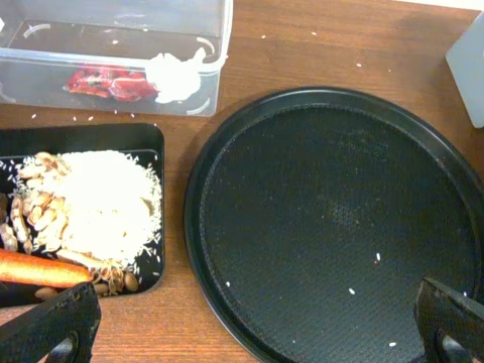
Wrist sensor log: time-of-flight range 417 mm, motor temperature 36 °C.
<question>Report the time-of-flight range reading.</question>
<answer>The time-of-flight range reading is 417 mm.</answer>
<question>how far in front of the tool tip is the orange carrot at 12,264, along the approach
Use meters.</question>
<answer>Looks like 0.16 meters.</answer>
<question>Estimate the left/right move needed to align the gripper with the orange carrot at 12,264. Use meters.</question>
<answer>From here, 0.23 meters left.</answer>
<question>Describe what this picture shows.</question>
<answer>A wooden table holds a mostly empty round black tray, a black tray with a carrot, white grains and brown pieces, and a clear plastic container with red and white items inside.</answer>
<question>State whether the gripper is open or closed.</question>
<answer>The gripper is open.</answer>
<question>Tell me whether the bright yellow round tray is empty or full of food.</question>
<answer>The round tray is black, and nearly empty.</answer>
